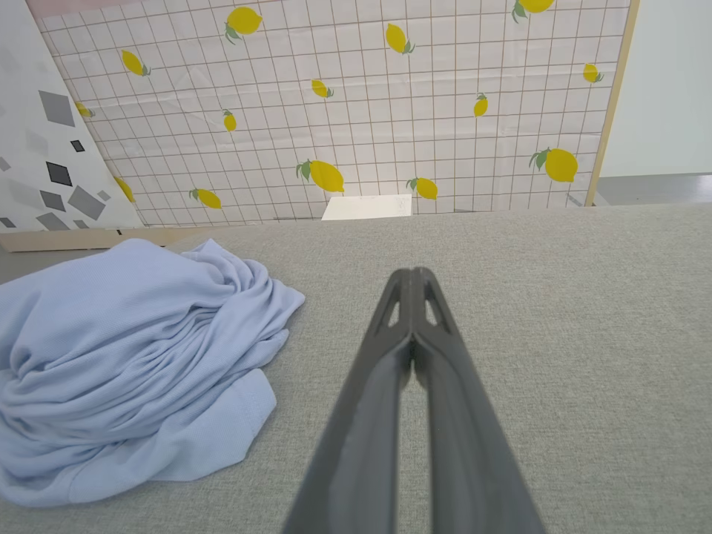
nearer the camera? the spot at (x=125, y=428) or the spot at (x=149, y=206)
A) the spot at (x=149, y=206) B) the spot at (x=125, y=428)
B
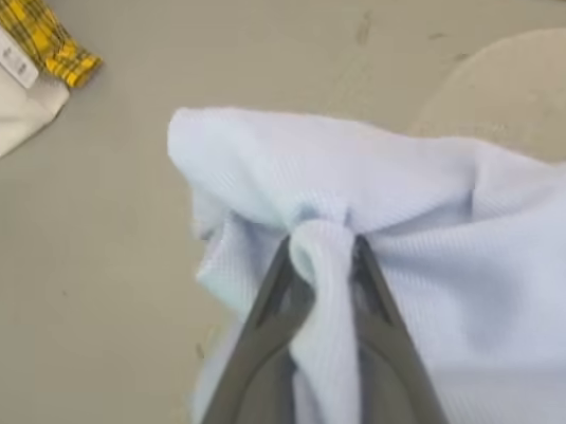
nearer the camera? the spot at (x=99, y=333) or the spot at (x=51, y=166)
A) the spot at (x=51, y=166) B) the spot at (x=99, y=333)
B
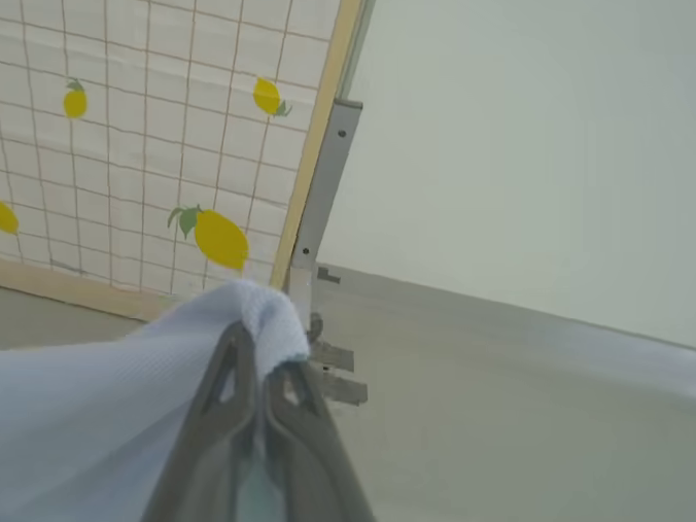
nearer the camera? the spot at (x=351, y=98) or the spot at (x=213, y=168)
A) the spot at (x=213, y=168) B) the spot at (x=351, y=98)
A
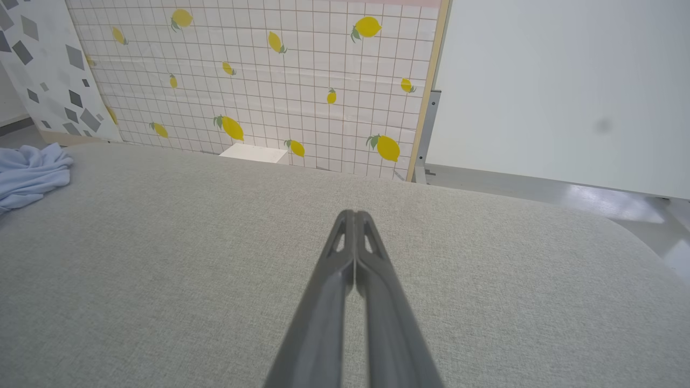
nearer the camera? the spot at (x=551, y=15) or the spot at (x=470, y=345)
A) the spot at (x=470, y=345) B) the spot at (x=551, y=15)
A
